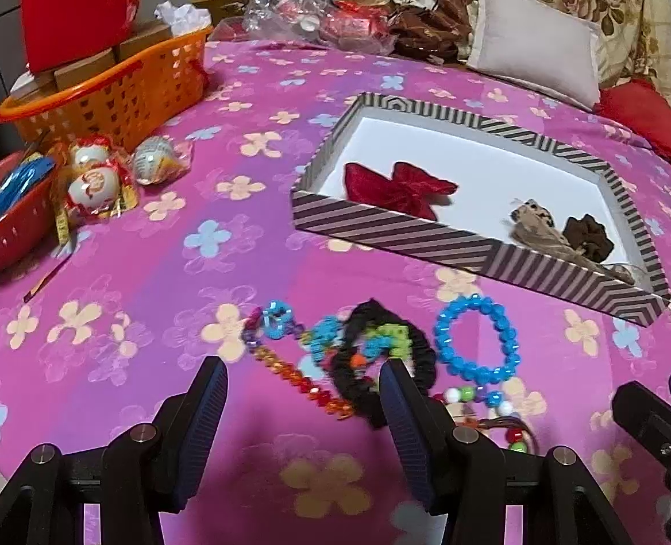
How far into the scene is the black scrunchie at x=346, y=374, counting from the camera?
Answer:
17.4 centimeters
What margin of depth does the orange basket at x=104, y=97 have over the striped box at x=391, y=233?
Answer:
3.9 centimeters
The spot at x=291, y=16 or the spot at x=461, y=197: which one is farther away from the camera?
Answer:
the spot at x=291, y=16
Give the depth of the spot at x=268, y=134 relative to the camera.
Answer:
35.3 centimeters
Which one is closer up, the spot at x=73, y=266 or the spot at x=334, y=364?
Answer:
the spot at x=334, y=364
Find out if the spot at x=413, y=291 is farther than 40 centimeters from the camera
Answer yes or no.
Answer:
no
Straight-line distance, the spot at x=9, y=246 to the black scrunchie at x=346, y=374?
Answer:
30.3 centimeters
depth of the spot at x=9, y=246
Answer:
21.2 centimeters
